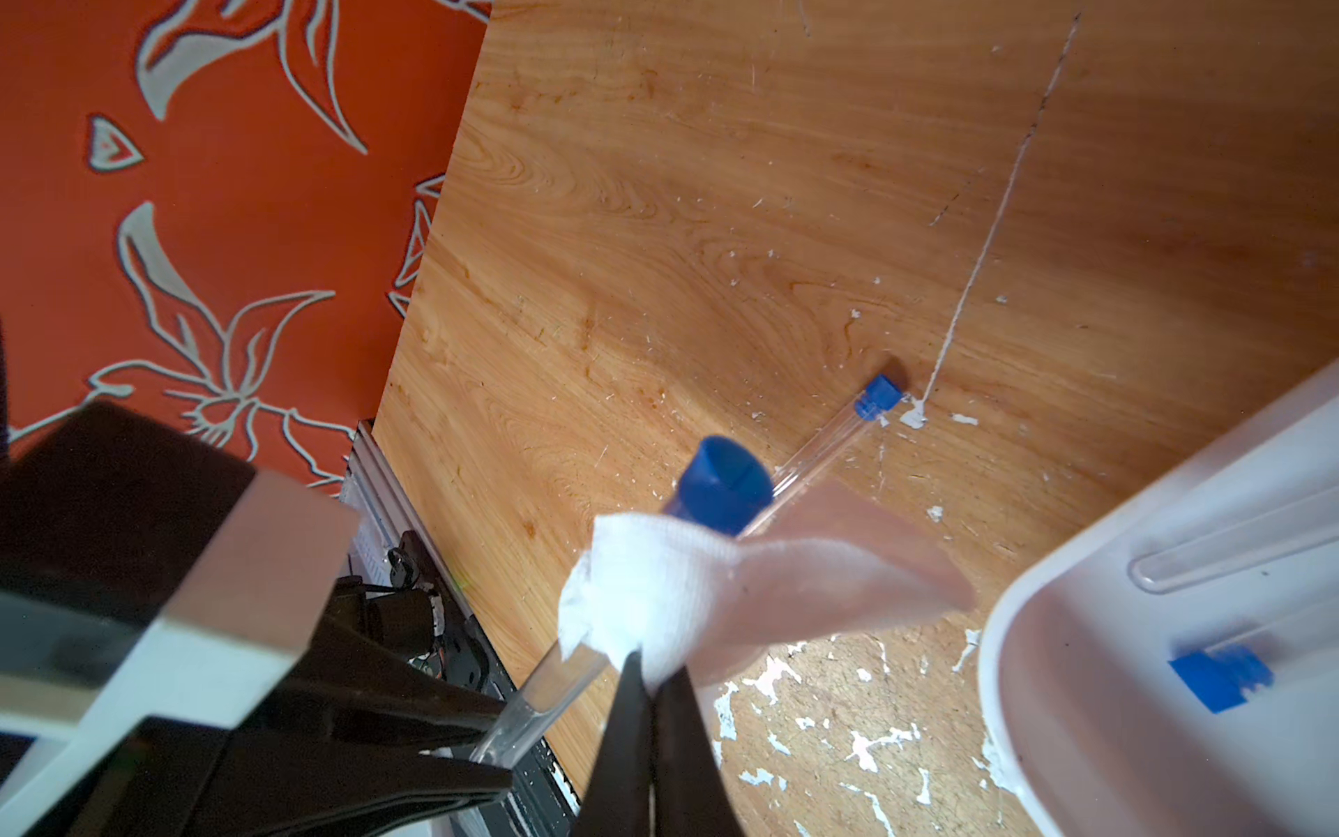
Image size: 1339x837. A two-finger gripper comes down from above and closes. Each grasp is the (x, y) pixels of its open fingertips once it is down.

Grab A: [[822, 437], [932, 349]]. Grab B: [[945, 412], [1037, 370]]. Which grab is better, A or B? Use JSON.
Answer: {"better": "A", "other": "misses"}

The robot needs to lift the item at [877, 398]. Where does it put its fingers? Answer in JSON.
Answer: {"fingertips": [[856, 428], [898, 368]]}

